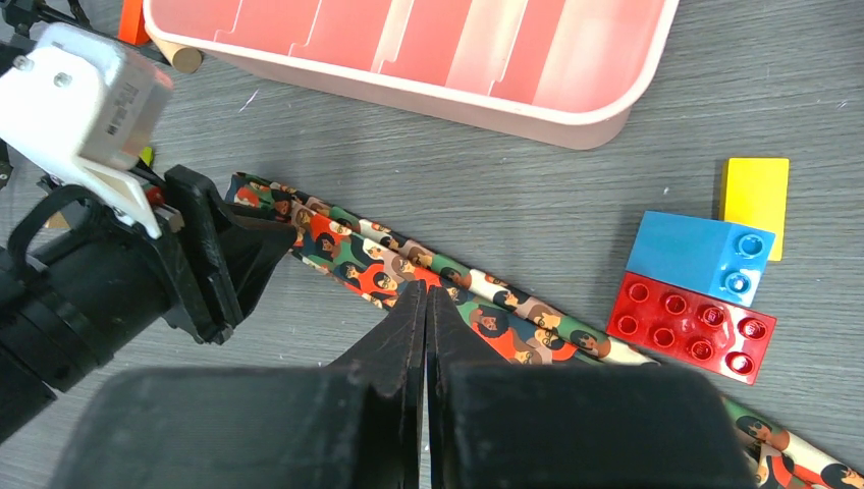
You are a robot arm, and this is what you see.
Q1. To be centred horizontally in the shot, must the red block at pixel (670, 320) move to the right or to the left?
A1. left

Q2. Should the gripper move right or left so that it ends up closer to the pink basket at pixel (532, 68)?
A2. right

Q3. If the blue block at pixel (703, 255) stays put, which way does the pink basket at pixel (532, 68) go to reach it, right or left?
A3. right

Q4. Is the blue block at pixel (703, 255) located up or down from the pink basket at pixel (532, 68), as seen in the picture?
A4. down

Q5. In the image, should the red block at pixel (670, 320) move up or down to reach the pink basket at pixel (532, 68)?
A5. up

